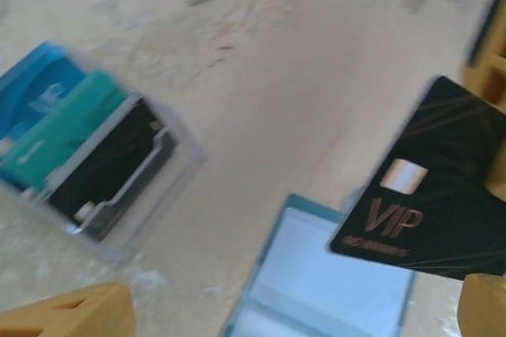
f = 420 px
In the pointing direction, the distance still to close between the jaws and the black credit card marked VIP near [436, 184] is 1.2 inches.
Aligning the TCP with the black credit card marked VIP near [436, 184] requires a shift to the right.
